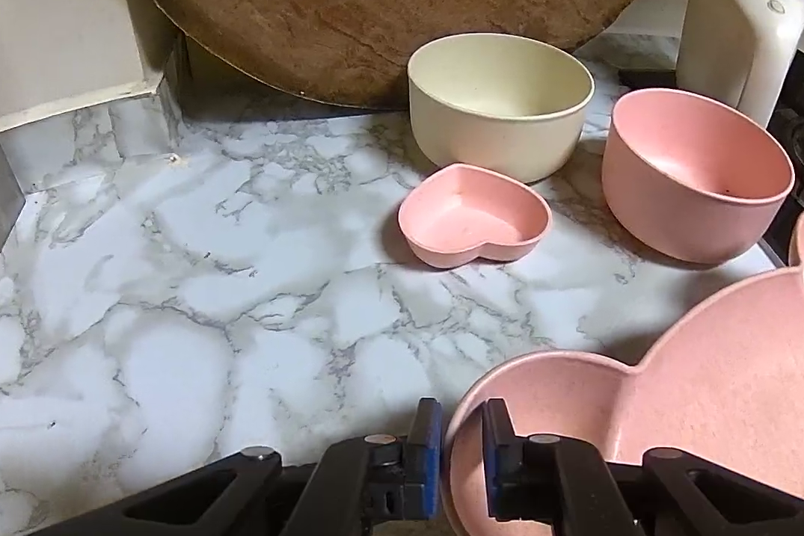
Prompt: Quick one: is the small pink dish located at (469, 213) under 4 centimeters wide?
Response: nope

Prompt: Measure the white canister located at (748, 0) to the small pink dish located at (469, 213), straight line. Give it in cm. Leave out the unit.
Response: 24

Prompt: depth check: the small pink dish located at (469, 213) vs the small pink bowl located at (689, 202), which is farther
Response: small pink dish

